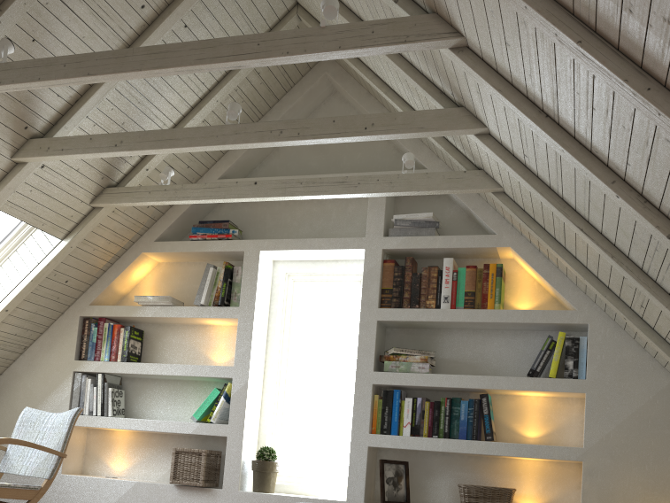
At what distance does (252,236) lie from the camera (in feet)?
15.2

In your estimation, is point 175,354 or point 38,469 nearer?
point 38,469

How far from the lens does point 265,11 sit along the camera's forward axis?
4020 millimetres

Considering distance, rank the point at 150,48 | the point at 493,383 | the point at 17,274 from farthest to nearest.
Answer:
the point at 17,274 → the point at 493,383 → the point at 150,48

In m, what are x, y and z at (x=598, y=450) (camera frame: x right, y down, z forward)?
(1.23, 0.92, 3.55)

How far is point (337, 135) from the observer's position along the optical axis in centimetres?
311

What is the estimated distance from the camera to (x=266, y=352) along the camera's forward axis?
4.39m

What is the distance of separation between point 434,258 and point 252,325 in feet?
3.43

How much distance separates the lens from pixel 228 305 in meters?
4.38

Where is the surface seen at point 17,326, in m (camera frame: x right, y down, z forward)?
(-1.83, 0.43, 4.43)

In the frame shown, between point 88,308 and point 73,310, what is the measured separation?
0.34 feet

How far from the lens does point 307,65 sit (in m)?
4.53

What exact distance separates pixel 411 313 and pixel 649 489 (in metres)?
1.40

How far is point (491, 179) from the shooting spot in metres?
3.52

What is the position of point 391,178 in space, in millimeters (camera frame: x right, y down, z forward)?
(257, -324, 3659)

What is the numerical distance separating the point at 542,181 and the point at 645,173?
2.81ft

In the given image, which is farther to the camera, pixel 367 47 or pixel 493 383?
pixel 493 383

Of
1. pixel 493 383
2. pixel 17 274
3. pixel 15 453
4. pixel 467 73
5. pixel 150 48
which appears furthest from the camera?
pixel 17 274

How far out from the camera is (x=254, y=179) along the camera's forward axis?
449cm

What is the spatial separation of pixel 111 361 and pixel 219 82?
65.6 inches

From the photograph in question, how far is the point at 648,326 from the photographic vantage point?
3191 mm

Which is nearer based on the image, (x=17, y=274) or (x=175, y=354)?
(x=17, y=274)

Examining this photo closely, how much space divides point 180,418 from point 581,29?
339 cm
